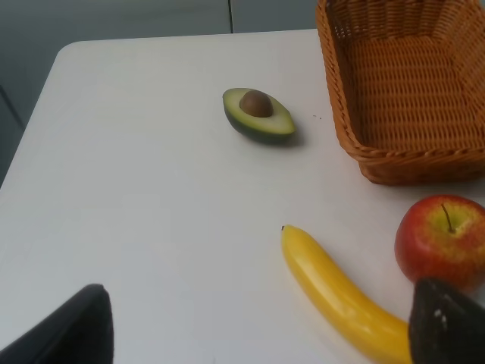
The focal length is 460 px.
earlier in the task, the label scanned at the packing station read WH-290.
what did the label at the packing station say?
the label read WH-290.
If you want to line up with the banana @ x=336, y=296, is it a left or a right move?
Right.
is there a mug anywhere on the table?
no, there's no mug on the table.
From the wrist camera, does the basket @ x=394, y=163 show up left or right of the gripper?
Right.
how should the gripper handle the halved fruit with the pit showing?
grip it gently by its outer sides so the soft cut face doesn't get squashed.
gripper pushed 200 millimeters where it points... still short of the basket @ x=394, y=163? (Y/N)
Y.
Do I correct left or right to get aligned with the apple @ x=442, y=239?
Right.
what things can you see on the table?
there's a halved avocado, a banana, a red apple and a brown basket on a white table.
